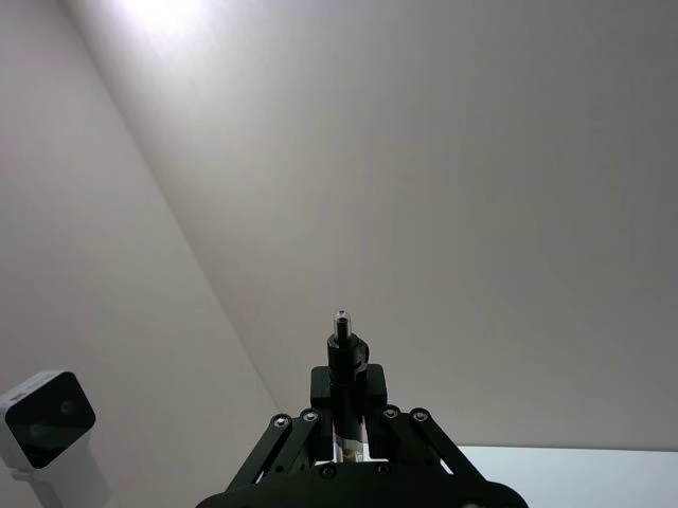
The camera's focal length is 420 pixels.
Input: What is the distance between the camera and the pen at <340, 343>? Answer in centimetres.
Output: roughly 15.0 cm
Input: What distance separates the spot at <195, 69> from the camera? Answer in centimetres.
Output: roughly 71.9 cm
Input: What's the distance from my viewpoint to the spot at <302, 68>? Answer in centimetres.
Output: roughly 55.1 cm
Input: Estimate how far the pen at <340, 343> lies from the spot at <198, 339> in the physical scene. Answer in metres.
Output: roughly 0.850 m
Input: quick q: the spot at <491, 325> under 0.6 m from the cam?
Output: yes
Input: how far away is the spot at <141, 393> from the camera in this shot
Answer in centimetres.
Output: roughly 83.8 cm
